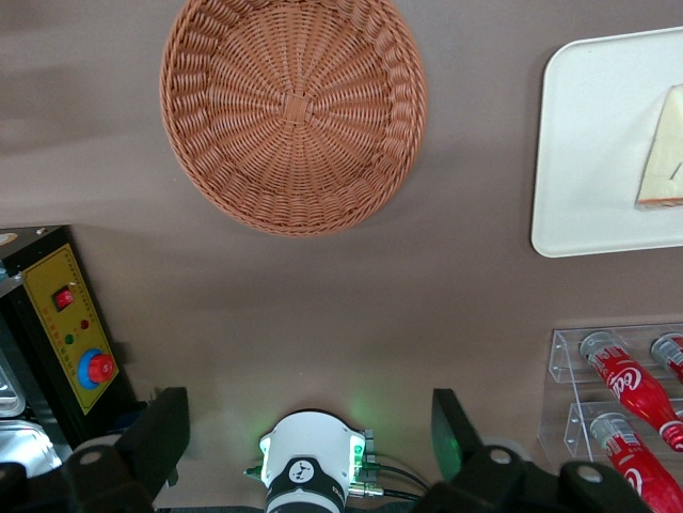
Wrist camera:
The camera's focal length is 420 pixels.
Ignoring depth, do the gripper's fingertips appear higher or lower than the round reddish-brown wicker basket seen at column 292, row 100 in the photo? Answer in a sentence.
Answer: In the photo, the gripper's fingertips appear lower than the round reddish-brown wicker basket seen at column 292, row 100.
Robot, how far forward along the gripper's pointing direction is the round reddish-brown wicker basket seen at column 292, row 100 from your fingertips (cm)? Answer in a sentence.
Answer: Along the gripper's pointing direction, the round reddish-brown wicker basket seen at column 292, row 100 lies ahead of the fingertips by 36.6 centimeters.
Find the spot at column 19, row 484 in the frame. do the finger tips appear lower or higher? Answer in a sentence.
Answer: In the frame, the finger tips appear higher than the spot at column 19, row 484.
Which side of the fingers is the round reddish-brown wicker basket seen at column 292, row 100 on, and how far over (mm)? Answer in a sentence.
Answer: Centering the tool tip on the round reddish-brown wicker basket seen at column 292, row 100 calls for a sideways translation of 47 millimeters to the left.
